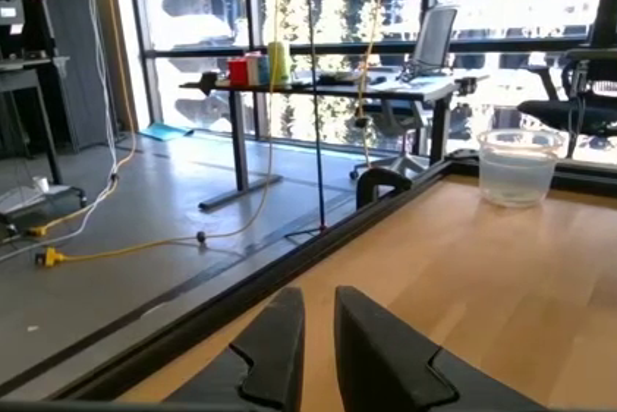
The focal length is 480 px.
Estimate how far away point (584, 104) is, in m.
2.120
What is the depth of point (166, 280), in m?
2.177
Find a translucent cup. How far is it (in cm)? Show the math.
Pixel: (516, 151)
Endpoints: (520, 129), (520, 207)
Size in pixels = 207 - 129 = 78 px
Physical size: about 10.6 cm
Distance from the camera = focal length * physical size / size in pixels = 480 * 10.6 / 78 = 65.2 cm
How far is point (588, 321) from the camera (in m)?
0.397
